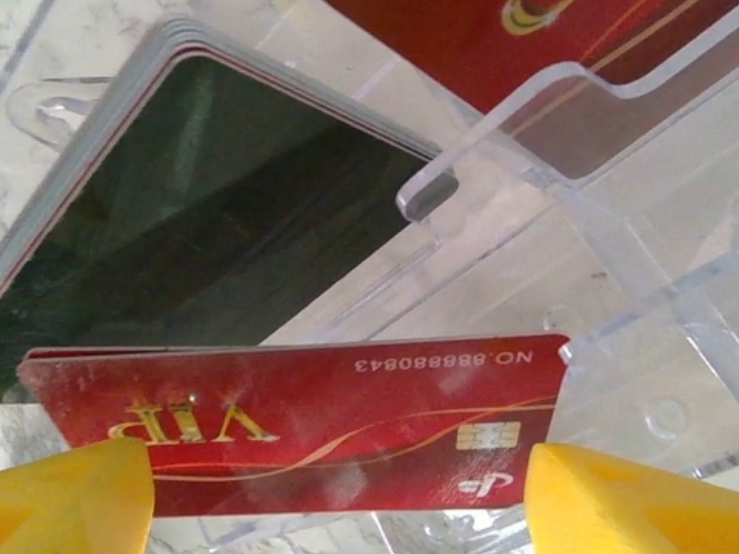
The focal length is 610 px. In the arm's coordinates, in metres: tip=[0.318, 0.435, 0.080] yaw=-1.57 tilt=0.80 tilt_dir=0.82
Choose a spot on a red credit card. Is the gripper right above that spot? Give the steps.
Red credit card: at (361, 425)
Where the gripper would land: (392, 450)
Offset right in the picture ≈ -0.003 m
Offset up in the picture ≈ 0.005 m
Picture right, in the arm's axes = (cos(yaw), sin(yaw)) = (cos(-1.57), sin(-1.57)) = (0.001, -1.000)
Picture up, in the arm's axes = (-sin(yaw), cos(yaw)) = (1.000, 0.001)
Move = offset right · picture right + offset up · picture up = -0.003 · (0.001, -1.000) + 0.005 · (1.000, 0.001) = (0.005, 0.003) m
New position = tip + move = (0.318, 0.435) + (0.005, 0.003) = (0.323, 0.438) m
Length of the move = √(0.005² + 0.003²) = 0.006 m
Lined up (within 0.02 m)? 0.006 < 0.02, so yes
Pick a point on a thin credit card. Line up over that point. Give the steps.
Thin credit card: at (220, 190)
Where the gripper would land: (392, 450)
Offset right in the picture ≈ -0.005 m
Offset up in the picture ≈ 0.042 m
Picture right, in the arm's axes = (cos(yaw), sin(yaw)) = (cos(-1.57), sin(-1.57)) = (0.001, -1.000)
Picture up, in the arm's axes = (-sin(yaw), cos(yaw)) = (1.000, 0.001)
Move = offset right · picture right + offset up · picture up = -0.005 · (0.001, -1.000) + 0.042 · (1.000, 0.001) = (0.042, 0.005) m
New position = tip + move = (0.318, 0.435) + (0.042, 0.005) = (0.360, 0.440) m
Length of the move = √(0.042² + 0.005²) = 0.042 m
Lined up to begin with (within 0.02 m)? 0.042 ≥ 0.02, so no
